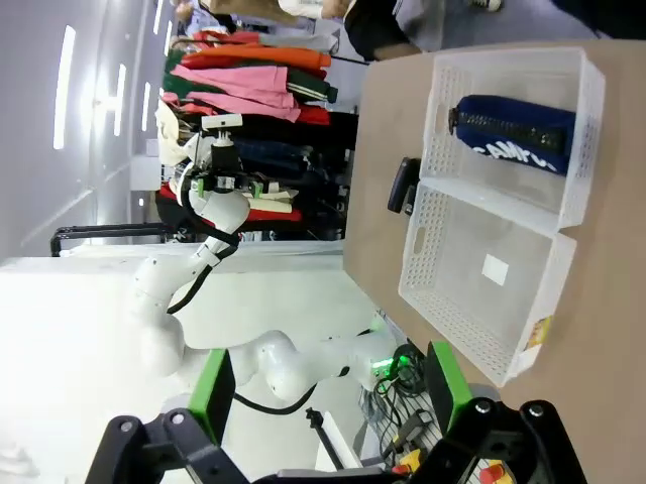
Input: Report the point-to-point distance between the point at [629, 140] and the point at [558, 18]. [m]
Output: It's about 1.19 meters.
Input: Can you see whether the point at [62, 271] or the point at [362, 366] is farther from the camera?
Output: Farther: the point at [62, 271]
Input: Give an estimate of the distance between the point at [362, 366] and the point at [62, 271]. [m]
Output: Close to 1.66 meters.
